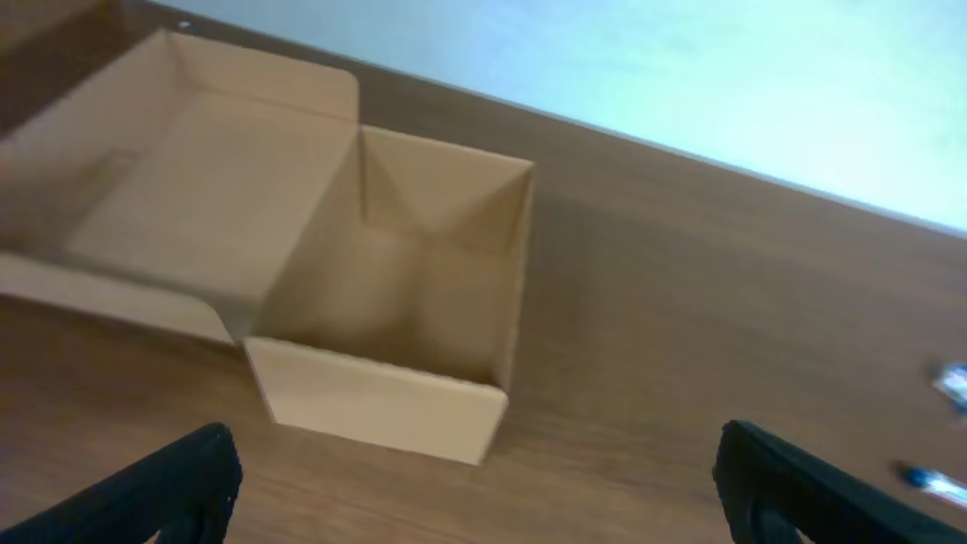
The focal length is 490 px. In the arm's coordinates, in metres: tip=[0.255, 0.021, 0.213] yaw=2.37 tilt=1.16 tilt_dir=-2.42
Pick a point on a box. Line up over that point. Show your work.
Box: pixel (227, 218)
Going straight down, the gripper lands: below the picture
Gap right in the picture ≈ -0.128 m
Gap up in the picture ≈ 0.169 m
Picture right, in the arm's axes = (cos(yaw), sin(yaw)) = (cos(2.37), sin(2.37)) = (-0.717, 0.697)
Picture up, in the arm's axes = (-sin(yaw), cos(yaw)) = (-0.697, -0.717)
Move = gap right × picture right + gap up × picture up = -0.128 × (-0.717, 0.697) + 0.169 × (-0.697, -0.717) = (-0.026, -0.210) m
New position = tip + move = (0.255, 0.021) + (-0.026, -0.210) = (0.229, -0.189) m
Distance to move = √((-0.026)² + (-0.210)²) = 0.212 m
Lined up to begin with (within 0.02 m)? 0.212 ≥ 0.02, so no
